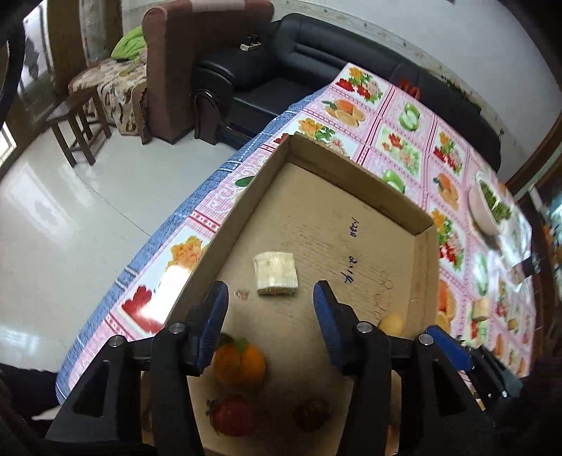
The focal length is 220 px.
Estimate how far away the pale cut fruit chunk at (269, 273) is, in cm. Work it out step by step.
Real size ≈ 2.8 cm
Opposite edges: (255, 275), (295, 270)
Size in the image = √((295 − 255)² + (275 − 270)²) = 40 px
Depth = focal length × real size / size in the image = 220 × 2.8 / 40 = 15.4 cm
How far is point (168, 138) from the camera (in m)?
1.199
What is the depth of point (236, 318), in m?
0.152
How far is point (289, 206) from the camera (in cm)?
20.8
